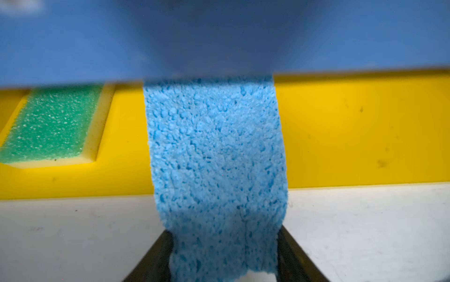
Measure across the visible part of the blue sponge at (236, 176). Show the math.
Real size ≈ 7.1 cm
Edges: (154, 185), (285, 172)
Size in pixels = √((285 - 154)² + (185 - 172)²) = 132 px
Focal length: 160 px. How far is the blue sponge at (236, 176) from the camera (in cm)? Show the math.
Depth = focal length × real size / size in pixels = 160 × 7.1 / 132 = 8.6 cm
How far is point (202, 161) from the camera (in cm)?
8.5
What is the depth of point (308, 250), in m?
0.125
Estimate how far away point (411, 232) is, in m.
0.128
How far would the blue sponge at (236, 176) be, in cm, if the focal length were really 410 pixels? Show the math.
Depth = focal length × real size / size in pixels = 410 × 7.1 / 132 = 22.1 cm
